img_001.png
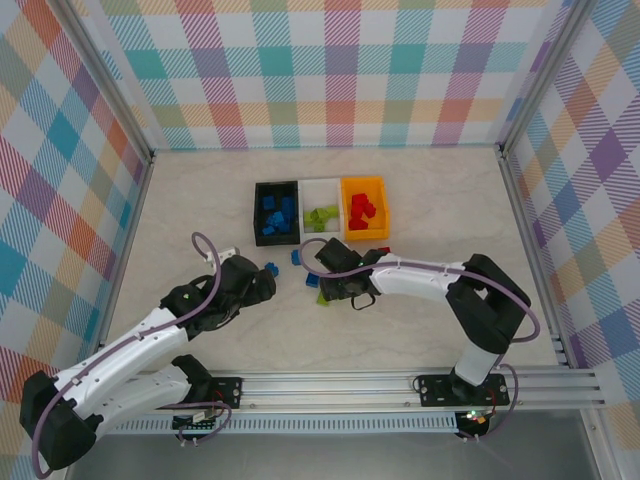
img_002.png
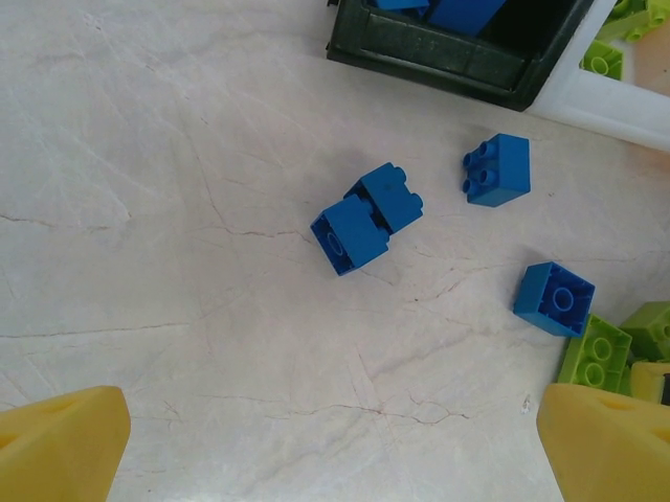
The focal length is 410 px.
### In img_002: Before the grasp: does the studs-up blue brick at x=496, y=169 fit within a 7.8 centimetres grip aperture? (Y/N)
Y

